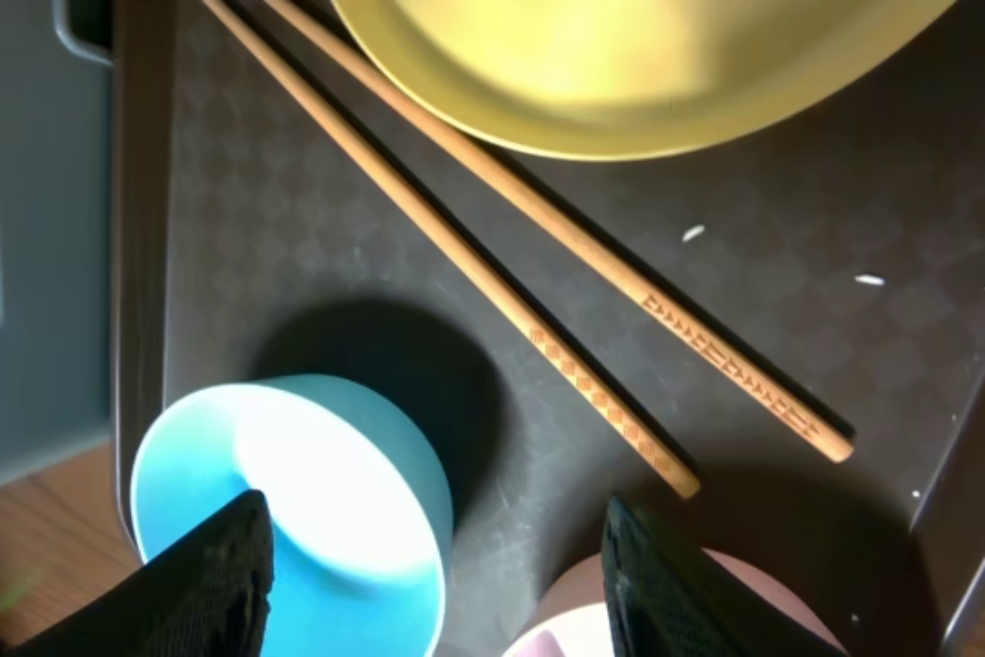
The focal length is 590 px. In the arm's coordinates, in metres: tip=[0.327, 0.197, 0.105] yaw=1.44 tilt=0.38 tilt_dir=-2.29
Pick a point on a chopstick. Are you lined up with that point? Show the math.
Chopstick: pixel (466, 258)
Going straight down, the gripper lands at: (537, 361)
Offset right in the picture ~ -0.025 m
Offset up in the picture ~ 0.034 m
Picture right, in the arm's axes = (cos(yaw), sin(yaw)) = (cos(1.44), sin(1.44)) = (0.130, 0.991)
Picture up, in the arm's axes = (-sin(yaw), cos(yaw)) = (-0.991, 0.130)
Move = offset right * picture right + offset up * picture up = -0.025 * (0.130, 0.991) + 0.034 * (-0.991, 0.130) = (-0.037, -0.020) m
New position = tip + move = (0.327, 0.197) + (-0.037, -0.020) = (0.290, 0.177) m
Distance to move = sqrt((-0.037)**2 + (-0.020)**2) = 0.042 m
Lined up (within 0.02 m)? 0.042 >= 0.02, so no
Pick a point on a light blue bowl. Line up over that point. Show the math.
Light blue bowl: pixel (303, 438)
Going straight down, the gripper lands at: (537, 361)
Offset right in the picture ~ -0.091 m
Offset up in the picture ~ -0.040 m
Picture right, in the arm's axes = (cos(yaw), sin(yaw)) = (cos(1.44), sin(1.44)) = (0.130, 0.991)
Picture up, in the arm's axes = (-sin(yaw), cos(yaw)) = (-0.991, 0.130)
Move = offset right * picture right + offset up * picture up = -0.091 * (0.130, 0.991) + (-0.040) * (-0.991, 0.130) = (0.028, -0.095) m
New position = tip + move = (0.327, 0.197) + (0.028, -0.095) = (0.355, 0.102) m
Distance to move = sqrt(0.028**2 + (-0.095)**2) = 0.099 m
Lined up already (within 0.02 m)? 0.099 >= 0.02, so no
